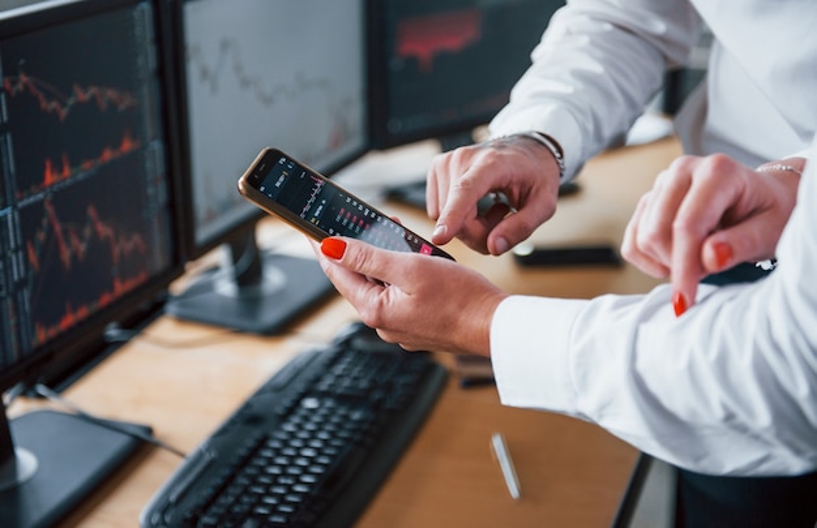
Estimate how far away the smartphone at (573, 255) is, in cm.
147.9
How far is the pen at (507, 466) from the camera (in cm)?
101.7
